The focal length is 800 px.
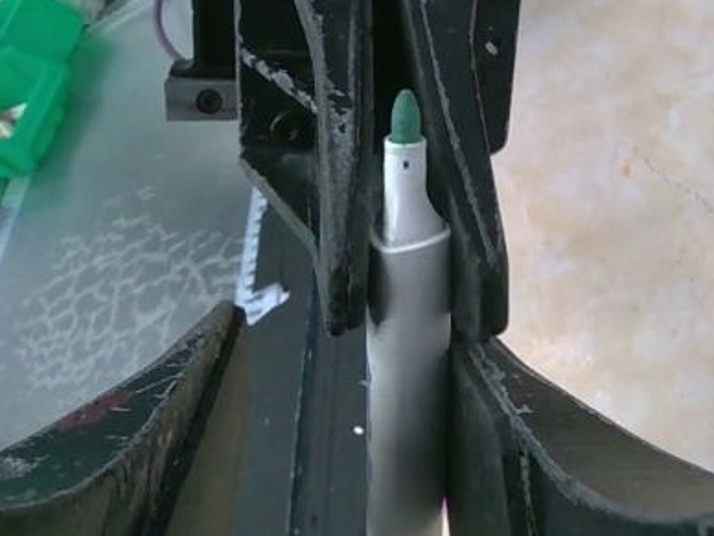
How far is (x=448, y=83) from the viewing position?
0.11 metres

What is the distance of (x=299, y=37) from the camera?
15.3 centimetres

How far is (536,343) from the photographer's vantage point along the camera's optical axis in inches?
15.28

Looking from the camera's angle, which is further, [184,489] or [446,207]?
[446,207]

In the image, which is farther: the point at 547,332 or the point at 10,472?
the point at 547,332

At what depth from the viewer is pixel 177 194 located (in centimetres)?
64.1

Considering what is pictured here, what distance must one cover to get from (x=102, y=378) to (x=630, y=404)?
15.00 inches

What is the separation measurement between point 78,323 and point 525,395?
1.942 ft

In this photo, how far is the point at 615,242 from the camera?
15.23 inches

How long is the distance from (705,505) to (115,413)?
0.201 feet

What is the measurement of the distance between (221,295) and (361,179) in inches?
17.49

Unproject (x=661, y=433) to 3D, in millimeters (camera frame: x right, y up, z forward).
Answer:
(126, -68, 333)

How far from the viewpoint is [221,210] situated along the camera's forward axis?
0.59 meters

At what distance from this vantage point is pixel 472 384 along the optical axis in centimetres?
10.3

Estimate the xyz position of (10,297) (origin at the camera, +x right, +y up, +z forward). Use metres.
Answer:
(-0.316, -0.026, 0.729)

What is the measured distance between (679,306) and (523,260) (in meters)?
0.09

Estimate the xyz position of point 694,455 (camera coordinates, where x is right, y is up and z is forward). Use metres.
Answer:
(0.135, -0.074, 0.321)

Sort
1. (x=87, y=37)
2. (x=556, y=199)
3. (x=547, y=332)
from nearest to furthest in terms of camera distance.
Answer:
(x=547, y=332)
(x=556, y=199)
(x=87, y=37)

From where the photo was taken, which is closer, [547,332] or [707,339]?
[707,339]

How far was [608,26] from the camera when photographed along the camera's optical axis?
453 millimetres

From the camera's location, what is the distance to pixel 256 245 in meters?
0.55

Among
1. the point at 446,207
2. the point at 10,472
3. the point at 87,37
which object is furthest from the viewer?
the point at 87,37

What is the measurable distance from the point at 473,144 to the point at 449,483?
0.162 ft
